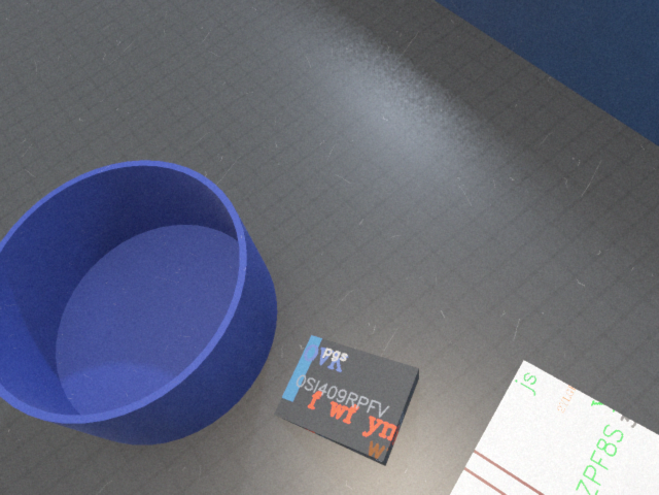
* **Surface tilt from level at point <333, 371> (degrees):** 17°
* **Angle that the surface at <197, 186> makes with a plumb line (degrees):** 0°
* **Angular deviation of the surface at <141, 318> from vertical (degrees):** 90°
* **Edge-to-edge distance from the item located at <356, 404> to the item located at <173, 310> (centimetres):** 1.7 centimetres
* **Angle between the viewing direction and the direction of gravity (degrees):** 29°
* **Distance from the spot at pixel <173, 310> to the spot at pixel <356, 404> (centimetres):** 12.4 centimetres
